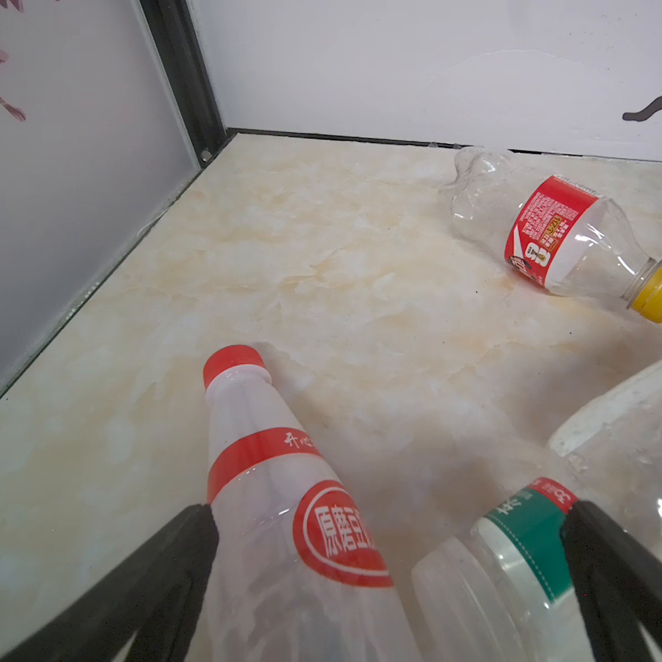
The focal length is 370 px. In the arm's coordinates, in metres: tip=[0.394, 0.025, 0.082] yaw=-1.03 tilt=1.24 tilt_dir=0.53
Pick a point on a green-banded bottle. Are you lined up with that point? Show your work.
Green-banded bottle: pixel (516, 549)
Going straight down, the gripper lands at: (384, 556)
Offset right in the picture ≈ 0.039 m
Offset up in the picture ≈ 0.000 m
Picture right, in the arm's axes = (cos(yaw), sin(yaw)) = (cos(-1.03), sin(-1.03)) = (0.515, -0.857)
Picture up, in the arm's axes = (-sin(yaw), cos(yaw)) = (0.857, 0.515)
Move = offset right × picture right + offset up × picture up = 0.039 × (0.515, -0.857) + 0.000 × (0.857, 0.515) = (0.020, -0.033) m
Target = tip + move = (0.394, 0.025) + (0.020, -0.033) = (0.414, -0.008) m
Distance to move = √(0.020² + (-0.033)²) = 0.039 m
Lined up (within 0.02 m)? 0.039 ≥ 0.02, so no
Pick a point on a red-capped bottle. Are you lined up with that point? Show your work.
Red-capped bottle: pixel (275, 515)
Going straight down, the gripper lands at: (384, 556)
Offset right in the picture ≈ -0.033 m
Offset up in the picture ≈ 0.008 m
Picture right, in the arm's axes = (cos(yaw), sin(yaw)) = (cos(-1.03), sin(-1.03)) = (0.515, -0.857)
Picture up, in the arm's axes = (-sin(yaw), cos(yaw)) = (0.857, 0.515)
Move = offset right × picture right + offset up × picture up = -0.033 × (0.515, -0.857) + 0.008 × (0.857, 0.515) = (-0.010, 0.032) m
Target = tip + move = (0.394, 0.025) + (-0.010, 0.032) = (0.384, 0.057) m
Distance to move = √((-0.010)² + 0.032²) = 0.034 m
Lined up (within 0.02 m)? 0.034 ≥ 0.02, so no
